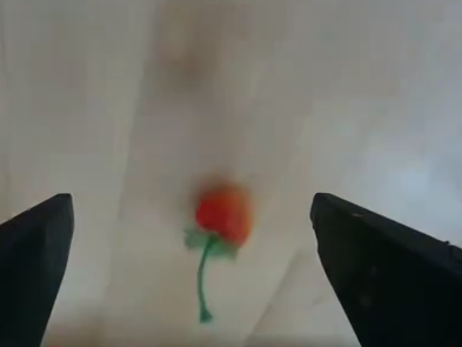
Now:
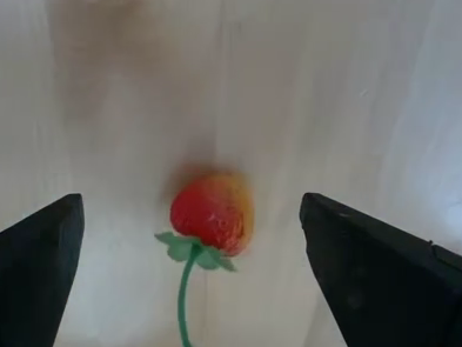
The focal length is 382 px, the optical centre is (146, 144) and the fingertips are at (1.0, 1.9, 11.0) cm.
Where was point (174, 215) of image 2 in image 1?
[198, 215]
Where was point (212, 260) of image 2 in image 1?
[222, 251]
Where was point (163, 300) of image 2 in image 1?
[173, 279]
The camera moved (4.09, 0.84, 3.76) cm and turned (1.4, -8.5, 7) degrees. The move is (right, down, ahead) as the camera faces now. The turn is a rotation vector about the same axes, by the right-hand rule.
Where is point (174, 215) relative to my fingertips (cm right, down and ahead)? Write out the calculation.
Match in image 1: (198, 215)
Lens distortion: small
Corrected for the turn = (198, 215) rotated by (-1.4, 8.5, -7) degrees = (267, 217)
Shift in x = 267 - 174 = 93 px
Pixels from centre = 267 - 146 = 121 px
Depth = (focal length × move right - pixels from centre × move ahead) / shift = (382 × 4.09 - 121 × 3.76) / 93 = (1562.38 - 454.96) / 93 = 1107.42 / 93 = 11.9 cm
Right of the camera = (x - centre x) × depth / focal length = (174 - 146) × 11.9 / 382 = 0.9 cm
Down from the camera = (y - centre y) × depth / focal length = (215 - 144) × 11.9 / 382 = 2.2 cm
From the fingertips = (right, down, depth) - fingertips = (0.9, 2.2, 11.9) - (1.0, 1.9, 11.0) = (-0.1, 0.3, 0.9) cm
Between the fingers? maybe
